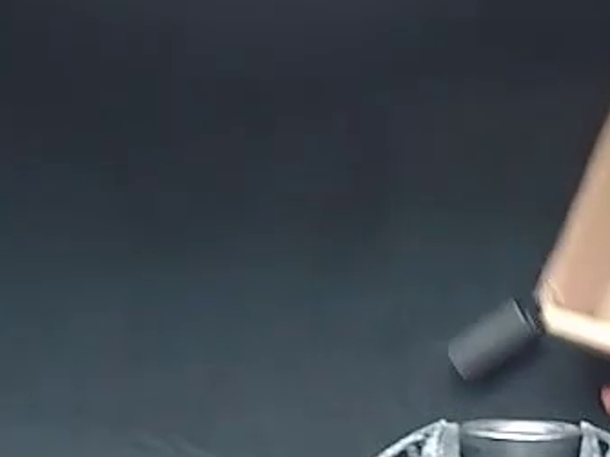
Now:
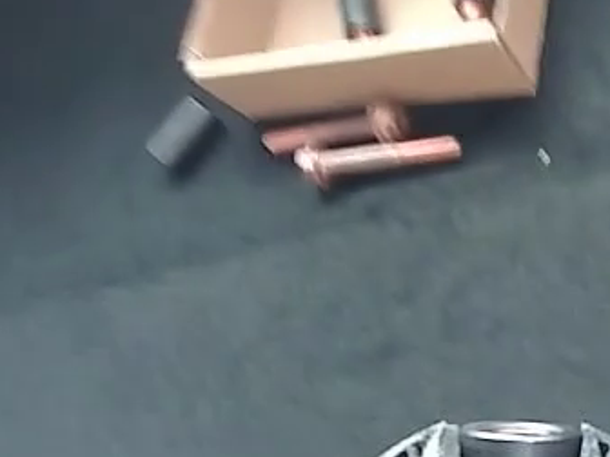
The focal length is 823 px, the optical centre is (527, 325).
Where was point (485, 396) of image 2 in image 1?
out of view
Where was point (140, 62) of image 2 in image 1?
[435, 196]
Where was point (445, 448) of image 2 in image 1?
moved
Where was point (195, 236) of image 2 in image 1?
out of view
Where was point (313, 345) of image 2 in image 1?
out of view
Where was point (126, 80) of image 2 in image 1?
[414, 214]
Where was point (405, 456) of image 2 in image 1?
on the gripper
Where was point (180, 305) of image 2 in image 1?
out of view
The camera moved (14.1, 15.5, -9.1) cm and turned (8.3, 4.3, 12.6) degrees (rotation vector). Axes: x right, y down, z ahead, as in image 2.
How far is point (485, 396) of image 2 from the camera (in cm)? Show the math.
Same point in image 1: out of view, so can't triangulate
Estimated depth ≈ 32.6 cm
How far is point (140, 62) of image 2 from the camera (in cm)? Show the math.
Same point in image 1: (435, 196)
Lens distortion: small
Without the rotation = (435, 196) rotated by (-8.3, -4.3, -12.6) degrees = (360, 344)
Parallax in y = 344 − 62 = 282 px
Pixels from centre = 344 − 325 = 19 px
Depth = (focal length × move down − pixels from centre × move ahead) / parallax = (823 × 15.5 − 19 × (-9.1)) / 282 = (12756.5 − (-172.9)) / 282 = 12929.4 / 282 = 45.8 cm
